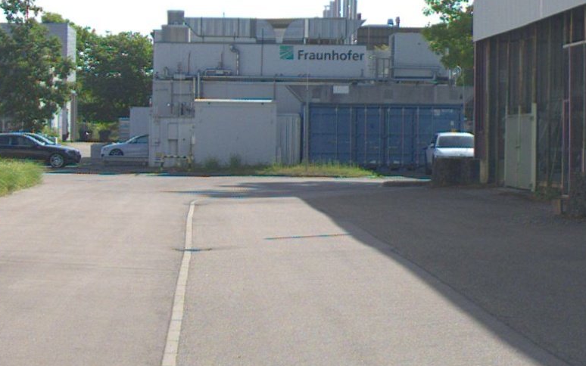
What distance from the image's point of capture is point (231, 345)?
18912mm

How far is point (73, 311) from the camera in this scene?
21637 millimetres

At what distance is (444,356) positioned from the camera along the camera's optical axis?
17535 mm

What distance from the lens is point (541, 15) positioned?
199 ft

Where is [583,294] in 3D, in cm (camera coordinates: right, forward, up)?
(262, 2350, -100)

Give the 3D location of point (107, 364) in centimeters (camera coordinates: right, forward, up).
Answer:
(-123, 1721, -120)

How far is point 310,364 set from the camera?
17313 millimetres

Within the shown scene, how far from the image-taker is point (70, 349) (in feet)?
59.8

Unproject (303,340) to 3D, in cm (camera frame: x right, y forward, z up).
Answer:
(8, 1914, -116)

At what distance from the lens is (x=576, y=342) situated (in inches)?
728

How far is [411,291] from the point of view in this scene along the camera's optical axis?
24.3 metres

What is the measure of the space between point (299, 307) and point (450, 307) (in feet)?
4.41

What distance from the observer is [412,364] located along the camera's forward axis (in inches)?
672
